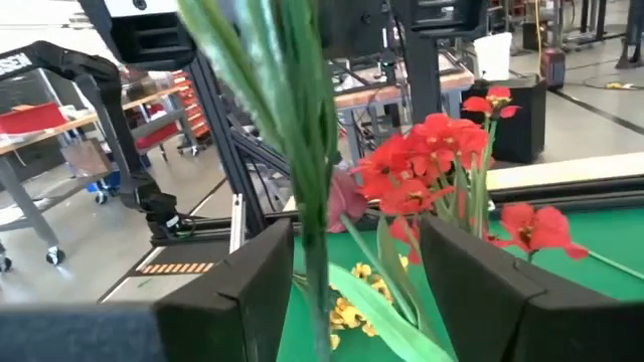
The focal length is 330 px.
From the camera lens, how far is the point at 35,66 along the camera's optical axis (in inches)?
26.33

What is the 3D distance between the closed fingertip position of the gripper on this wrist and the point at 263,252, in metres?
0.040

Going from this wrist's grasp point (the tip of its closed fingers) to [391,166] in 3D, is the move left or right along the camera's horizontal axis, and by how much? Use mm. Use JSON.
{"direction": "right", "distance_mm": 27}

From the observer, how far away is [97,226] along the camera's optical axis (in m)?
3.250

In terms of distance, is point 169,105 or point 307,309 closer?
point 307,309

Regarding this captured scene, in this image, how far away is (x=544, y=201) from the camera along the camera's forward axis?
1.766 ft

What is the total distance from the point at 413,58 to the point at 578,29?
568.8 centimetres

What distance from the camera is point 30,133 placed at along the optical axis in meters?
2.760

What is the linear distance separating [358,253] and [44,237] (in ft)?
10.614

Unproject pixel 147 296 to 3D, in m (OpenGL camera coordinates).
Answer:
(-1.069, -0.726, -2.005)

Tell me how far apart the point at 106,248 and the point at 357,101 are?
244.8cm

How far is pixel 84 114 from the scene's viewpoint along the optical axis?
335.8 cm

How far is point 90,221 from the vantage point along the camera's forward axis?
3.410 metres

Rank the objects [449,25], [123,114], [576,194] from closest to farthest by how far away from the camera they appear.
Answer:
[449,25]
[576,194]
[123,114]

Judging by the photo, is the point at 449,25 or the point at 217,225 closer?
the point at 449,25

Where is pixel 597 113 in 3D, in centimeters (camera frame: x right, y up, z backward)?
(251.7, 59.8, -293.3)

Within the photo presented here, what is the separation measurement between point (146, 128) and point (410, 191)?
14.255ft

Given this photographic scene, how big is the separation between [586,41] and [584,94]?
5.655 feet

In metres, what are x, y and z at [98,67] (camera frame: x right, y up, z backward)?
(-0.467, 0.234, -0.680)

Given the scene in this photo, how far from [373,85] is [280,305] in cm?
194.5

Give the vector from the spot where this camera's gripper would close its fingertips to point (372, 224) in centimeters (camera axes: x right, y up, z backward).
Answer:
(8.8, -6.7, -50.3)

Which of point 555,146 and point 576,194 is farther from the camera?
point 555,146

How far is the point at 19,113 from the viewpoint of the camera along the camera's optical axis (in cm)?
274.2

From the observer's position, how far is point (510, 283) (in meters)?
0.063

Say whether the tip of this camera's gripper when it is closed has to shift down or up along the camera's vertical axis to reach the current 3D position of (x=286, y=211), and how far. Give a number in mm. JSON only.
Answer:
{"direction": "down", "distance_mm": 54}

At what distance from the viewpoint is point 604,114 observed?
2869 millimetres

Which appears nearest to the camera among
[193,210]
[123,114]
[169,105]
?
[123,114]
